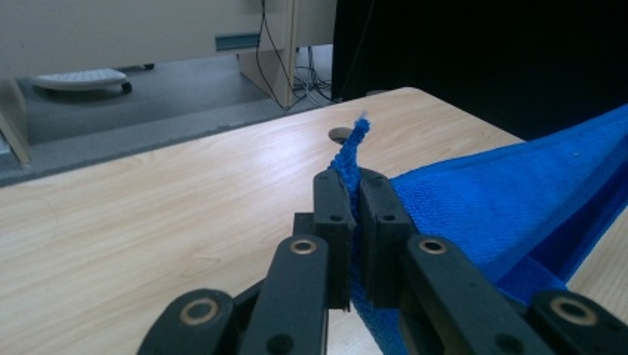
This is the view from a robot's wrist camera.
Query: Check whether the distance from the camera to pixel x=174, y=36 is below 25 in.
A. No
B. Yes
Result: A. No
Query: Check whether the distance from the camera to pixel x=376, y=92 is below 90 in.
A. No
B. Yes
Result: B. Yes
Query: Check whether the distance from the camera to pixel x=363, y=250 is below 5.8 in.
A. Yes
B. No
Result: A. Yes
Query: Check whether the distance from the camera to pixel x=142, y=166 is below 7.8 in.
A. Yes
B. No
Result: B. No
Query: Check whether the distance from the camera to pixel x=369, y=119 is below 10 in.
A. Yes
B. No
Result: B. No
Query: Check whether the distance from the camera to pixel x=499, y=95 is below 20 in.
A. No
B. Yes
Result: A. No
